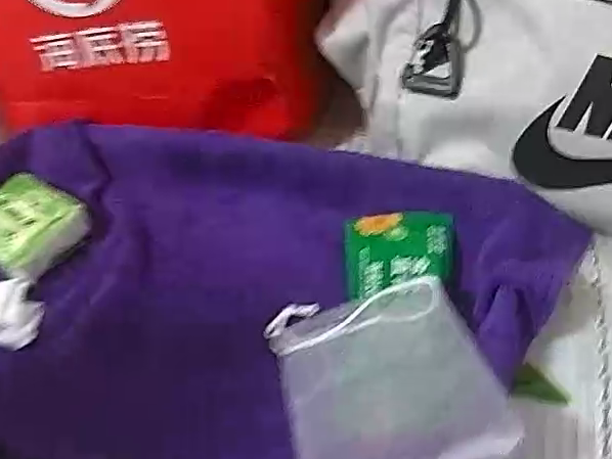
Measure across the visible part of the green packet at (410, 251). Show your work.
Physical size ≈ 5.4 cm
Opposite edges: (345, 259), (452, 247)
Size in the image = √((452 - 345)² + (259 - 247)²) = 108 px
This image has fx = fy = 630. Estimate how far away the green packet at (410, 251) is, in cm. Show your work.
Distance = focal length × physical size / size in the image = 630 × 5.4 / 108 = 31.5 cm
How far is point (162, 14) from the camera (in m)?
0.323
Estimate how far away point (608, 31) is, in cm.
25.6
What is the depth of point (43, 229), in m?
0.337
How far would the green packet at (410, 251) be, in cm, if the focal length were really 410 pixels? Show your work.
Distance = focal length × physical size / size in the image = 410 × 5.4 / 108 = 20.5 cm
